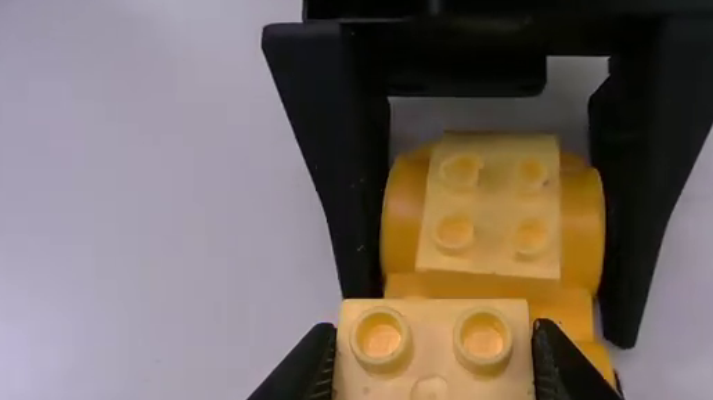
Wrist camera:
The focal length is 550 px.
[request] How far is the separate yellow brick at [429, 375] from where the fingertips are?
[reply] Around 0.4 in to the separate yellow brick at [429, 375].
